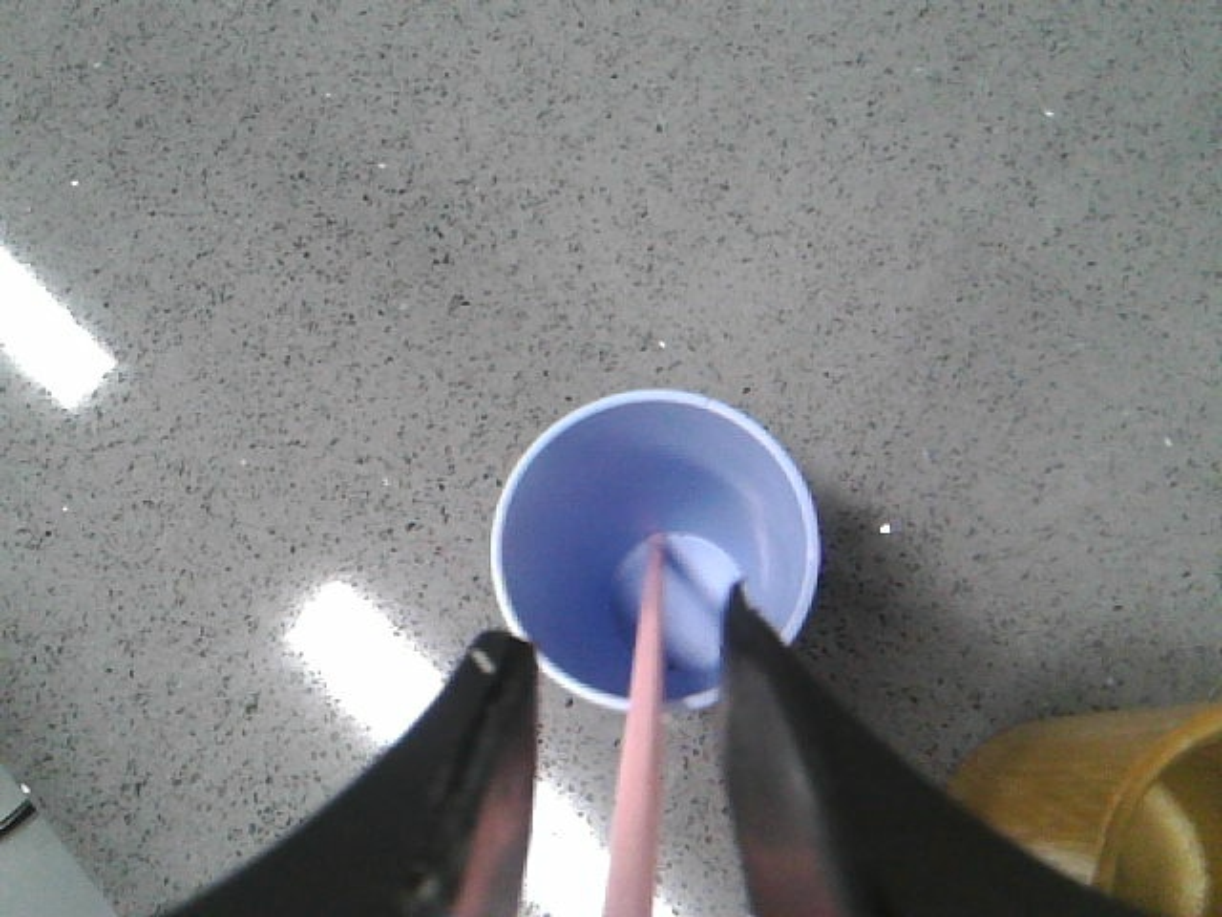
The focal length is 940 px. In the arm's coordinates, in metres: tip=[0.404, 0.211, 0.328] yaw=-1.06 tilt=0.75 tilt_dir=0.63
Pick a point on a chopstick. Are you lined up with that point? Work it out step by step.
Chopstick: at (638, 791)
Spot straight below the gripper: (666, 735)
Gap right in the image ≈ -0.004 m
Gap up in the image ≈ -0.009 m
Image right, in the arm's axes = (cos(yaw), sin(yaw)) = (cos(-1.06), sin(-1.06)) = (0.489, -0.872)
Image up, in the arm's axes = (-sin(yaw), cos(yaw)) = (0.872, 0.489)
Move = gap right · image right + gap up · image up = -0.004 · (0.489, -0.872) + (-0.009) · (0.872, 0.489) = (-0.010, -0.001) m
New position = tip + move = (0.404, 0.211) + (-0.010, -0.001) = (0.394, 0.210) m
Length of the move = √((-0.010)² + (-0.001)²) = 0.010 m
Lined up (within 0.02 m)? 0.010 < 0.02, so yes
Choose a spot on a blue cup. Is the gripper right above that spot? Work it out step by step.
Blue cup: at (676, 467)
Spot straight below the gripper: (666, 735)
Gap right in the image ≈ 0.001 m
Gap up in the image ≈ 0.078 m
Image right, in the arm's axes = (cos(yaw), sin(yaw)) = (cos(-1.06), sin(-1.06)) = (0.489, -0.872)
Image up, in the arm's axes = (-sin(yaw), cos(yaw)) = (0.872, 0.489)
Move = gap right · image right + gap up · image up = 0.001 · (0.489, -0.872) + 0.078 · (0.872, 0.489) = (0.069, 0.037) m
New position = tip + move = (0.404, 0.211) + (0.069, 0.037) = (0.473, 0.248) m
Length of the move = √(0.069² + 0.037²) = 0.078 m
Lined up (within 0.02 m)? 0.078 ≥ 0.02, so no
